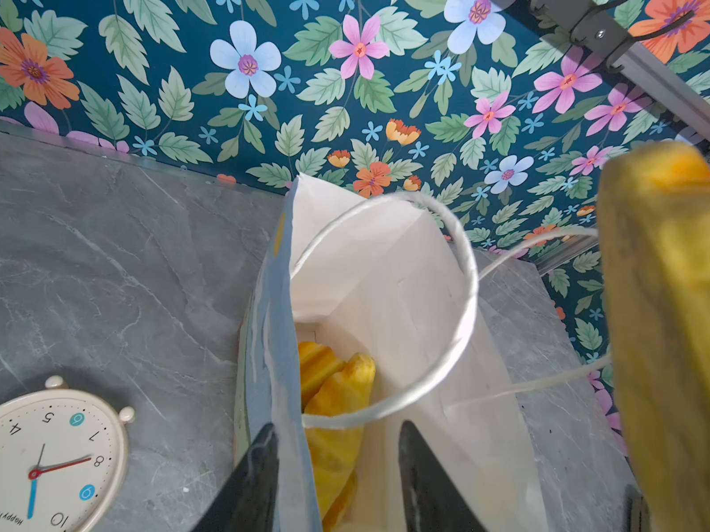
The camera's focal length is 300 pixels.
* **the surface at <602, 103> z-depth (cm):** 50
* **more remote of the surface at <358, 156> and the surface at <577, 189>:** surface at <577, 189>
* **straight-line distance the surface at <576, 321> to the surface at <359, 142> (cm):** 72
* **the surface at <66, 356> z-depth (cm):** 30
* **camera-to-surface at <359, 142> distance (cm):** 50
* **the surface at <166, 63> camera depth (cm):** 38
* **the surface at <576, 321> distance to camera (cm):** 80
